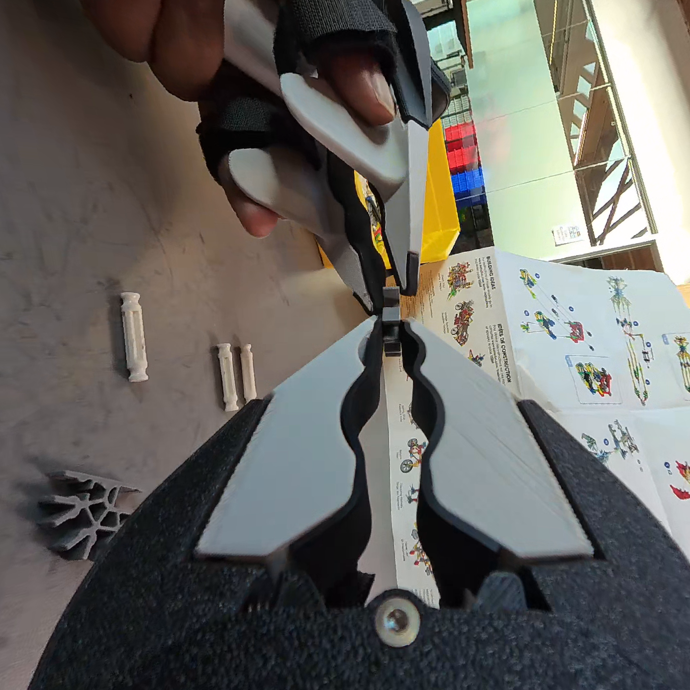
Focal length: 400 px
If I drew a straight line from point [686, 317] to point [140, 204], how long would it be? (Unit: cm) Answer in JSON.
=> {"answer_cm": 59.1}
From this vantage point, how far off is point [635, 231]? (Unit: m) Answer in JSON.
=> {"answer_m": 3.670}
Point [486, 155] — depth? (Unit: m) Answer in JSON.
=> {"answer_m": 4.552}
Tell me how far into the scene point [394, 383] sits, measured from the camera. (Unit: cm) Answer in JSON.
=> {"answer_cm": 44.6}
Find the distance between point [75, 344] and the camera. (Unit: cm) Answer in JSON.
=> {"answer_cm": 14.4}
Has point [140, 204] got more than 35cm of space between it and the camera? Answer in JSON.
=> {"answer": false}
